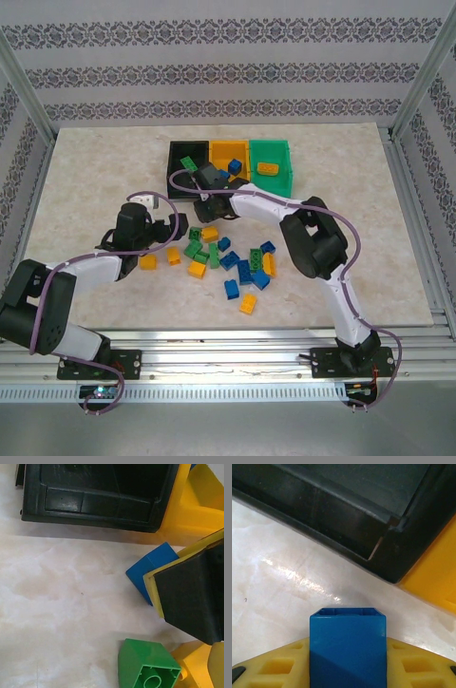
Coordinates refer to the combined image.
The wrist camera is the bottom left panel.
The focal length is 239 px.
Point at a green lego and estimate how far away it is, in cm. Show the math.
Pixel: (146, 670)
Edge pixels: (118, 671), (177, 679)
Apparent size = √((177 − 118)² + (679 − 671)²) = 60 px
Actual size ≈ 4.0 cm
Distance from the camera = focal length × actual size / apparent size = 239 × 4.0 / 60 = 15.9 cm
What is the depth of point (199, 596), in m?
0.140
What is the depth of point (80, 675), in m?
0.163
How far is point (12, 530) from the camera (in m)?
0.191
